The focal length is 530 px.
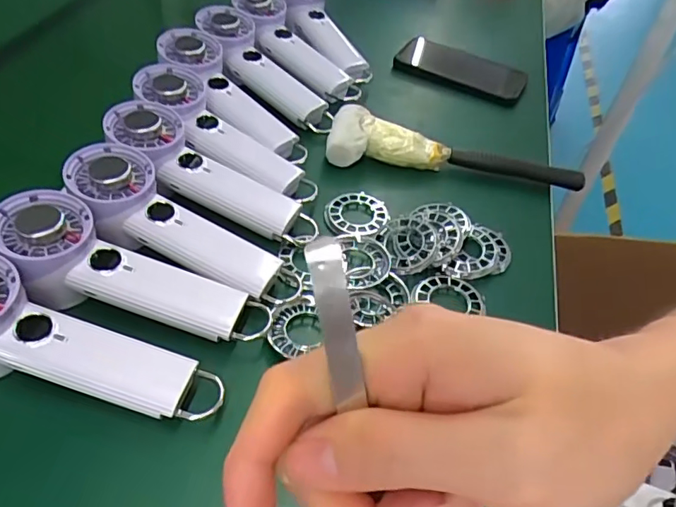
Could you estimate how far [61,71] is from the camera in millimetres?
1244

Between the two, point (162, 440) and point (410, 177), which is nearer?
point (162, 440)

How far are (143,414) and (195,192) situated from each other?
193 millimetres

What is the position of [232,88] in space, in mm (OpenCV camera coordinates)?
(-107, -166, 543)

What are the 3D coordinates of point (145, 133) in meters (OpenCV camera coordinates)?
(-0.158, -0.099, 0.443)

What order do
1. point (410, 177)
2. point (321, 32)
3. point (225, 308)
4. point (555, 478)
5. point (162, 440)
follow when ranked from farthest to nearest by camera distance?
point (321, 32), point (410, 177), point (225, 308), point (162, 440), point (555, 478)

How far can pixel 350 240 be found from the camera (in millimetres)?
455

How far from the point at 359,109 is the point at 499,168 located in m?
0.15

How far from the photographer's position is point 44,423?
12.46 inches

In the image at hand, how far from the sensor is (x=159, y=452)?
0.32 m

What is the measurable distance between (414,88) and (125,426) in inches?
20.92

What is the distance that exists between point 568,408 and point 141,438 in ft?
0.88

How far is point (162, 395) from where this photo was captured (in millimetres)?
322

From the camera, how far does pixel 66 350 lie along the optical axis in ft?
1.07

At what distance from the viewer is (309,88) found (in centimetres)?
59.3

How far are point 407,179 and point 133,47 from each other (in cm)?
105.7

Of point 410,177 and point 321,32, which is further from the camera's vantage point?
point 321,32

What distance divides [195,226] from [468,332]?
0.31 metres

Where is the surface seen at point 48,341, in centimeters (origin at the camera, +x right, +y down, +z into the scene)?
(-17.7, 5.4, 32.5)

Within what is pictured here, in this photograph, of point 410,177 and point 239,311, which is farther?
point 410,177

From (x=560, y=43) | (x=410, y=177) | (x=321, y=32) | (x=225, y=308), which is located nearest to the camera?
(x=225, y=308)

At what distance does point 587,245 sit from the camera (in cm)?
96.9

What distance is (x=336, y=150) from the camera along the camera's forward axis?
0.53 m
